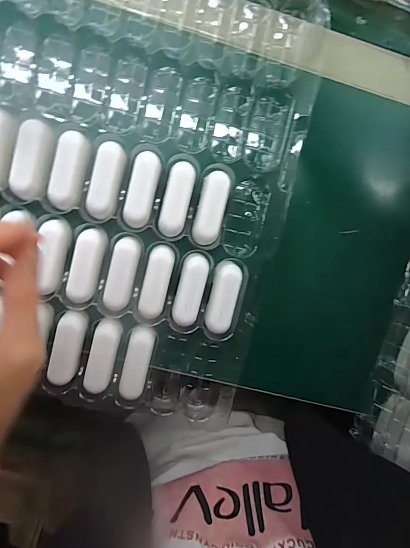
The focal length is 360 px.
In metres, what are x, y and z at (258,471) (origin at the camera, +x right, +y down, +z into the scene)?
(0.046, 0.169, 0.310)

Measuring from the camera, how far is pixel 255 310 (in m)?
0.34

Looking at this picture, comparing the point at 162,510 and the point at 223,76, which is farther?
the point at 223,76

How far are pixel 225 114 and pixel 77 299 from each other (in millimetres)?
209

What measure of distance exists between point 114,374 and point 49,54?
28.3 cm

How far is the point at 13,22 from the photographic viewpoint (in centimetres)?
29.0

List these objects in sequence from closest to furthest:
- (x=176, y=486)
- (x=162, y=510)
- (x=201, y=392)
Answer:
(x=162, y=510), (x=176, y=486), (x=201, y=392)

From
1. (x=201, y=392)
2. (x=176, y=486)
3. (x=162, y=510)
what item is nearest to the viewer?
(x=162, y=510)

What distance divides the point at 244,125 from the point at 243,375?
23.1 centimetres

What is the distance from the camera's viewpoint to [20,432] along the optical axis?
815mm

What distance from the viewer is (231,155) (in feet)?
1.07

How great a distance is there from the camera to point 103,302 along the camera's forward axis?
307 millimetres

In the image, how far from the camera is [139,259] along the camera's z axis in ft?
1.02

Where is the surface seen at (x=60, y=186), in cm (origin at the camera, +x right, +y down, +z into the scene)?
(-11.8, -7.1, 29.0)

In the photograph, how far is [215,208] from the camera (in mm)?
303

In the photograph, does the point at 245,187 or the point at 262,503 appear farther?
the point at 245,187

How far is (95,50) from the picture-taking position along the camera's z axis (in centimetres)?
30.3

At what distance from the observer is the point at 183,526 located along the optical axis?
0.853 feet

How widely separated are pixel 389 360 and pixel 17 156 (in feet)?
1.23

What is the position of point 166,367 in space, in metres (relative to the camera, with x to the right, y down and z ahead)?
(-0.036, 0.088, 0.339)

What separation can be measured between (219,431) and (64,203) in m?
0.29

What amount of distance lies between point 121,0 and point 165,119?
10.3 centimetres

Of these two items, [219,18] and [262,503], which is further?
[219,18]
